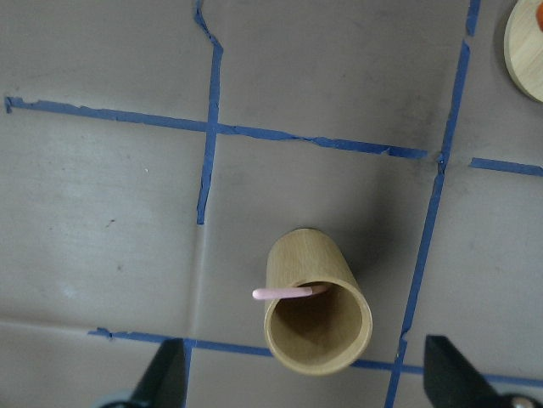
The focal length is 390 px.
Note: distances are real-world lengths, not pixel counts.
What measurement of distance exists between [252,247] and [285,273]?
0.354 feet

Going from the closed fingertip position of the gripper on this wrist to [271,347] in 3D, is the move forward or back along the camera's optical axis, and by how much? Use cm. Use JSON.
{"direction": "forward", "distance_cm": 13.9}

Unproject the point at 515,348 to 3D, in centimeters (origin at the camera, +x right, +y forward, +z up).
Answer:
(27.0, 44.1, -16.7)

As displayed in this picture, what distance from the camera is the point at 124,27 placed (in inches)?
14.68

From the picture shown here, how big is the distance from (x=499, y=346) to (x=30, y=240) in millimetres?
527

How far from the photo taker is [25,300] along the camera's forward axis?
0.430m

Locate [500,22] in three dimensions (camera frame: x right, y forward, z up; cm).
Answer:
(21.3, 37.2, 17.1)

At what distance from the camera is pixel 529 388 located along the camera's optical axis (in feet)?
1.483

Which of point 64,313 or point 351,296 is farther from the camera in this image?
point 64,313

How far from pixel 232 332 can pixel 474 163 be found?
0.314m

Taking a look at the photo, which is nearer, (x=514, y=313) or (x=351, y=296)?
(x=351, y=296)

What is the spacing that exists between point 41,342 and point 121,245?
0.502 feet

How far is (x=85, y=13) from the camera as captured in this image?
37.0cm

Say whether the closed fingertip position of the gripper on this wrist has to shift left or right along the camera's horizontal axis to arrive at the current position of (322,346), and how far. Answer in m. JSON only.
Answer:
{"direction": "right", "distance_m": 0.028}

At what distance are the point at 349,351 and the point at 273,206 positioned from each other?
163mm

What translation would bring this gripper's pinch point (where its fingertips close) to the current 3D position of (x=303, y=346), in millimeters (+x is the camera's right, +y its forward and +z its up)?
(12, 171, -62)

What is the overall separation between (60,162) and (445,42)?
1.311 ft

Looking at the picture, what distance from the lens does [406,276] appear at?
0.423 meters

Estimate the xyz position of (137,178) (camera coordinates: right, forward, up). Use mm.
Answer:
(-142, 402, 23)

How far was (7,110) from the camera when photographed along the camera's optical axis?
38.8 centimetres

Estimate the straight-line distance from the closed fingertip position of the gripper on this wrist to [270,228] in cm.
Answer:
25.6

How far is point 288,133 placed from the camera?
393 mm

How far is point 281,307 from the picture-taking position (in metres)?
0.366

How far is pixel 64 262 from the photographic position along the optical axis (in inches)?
16.56

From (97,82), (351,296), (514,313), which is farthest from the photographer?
(514,313)

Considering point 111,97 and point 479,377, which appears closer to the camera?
point 479,377

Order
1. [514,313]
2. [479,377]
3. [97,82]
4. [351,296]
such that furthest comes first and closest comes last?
[514,313]
[97,82]
[351,296]
[479,377]
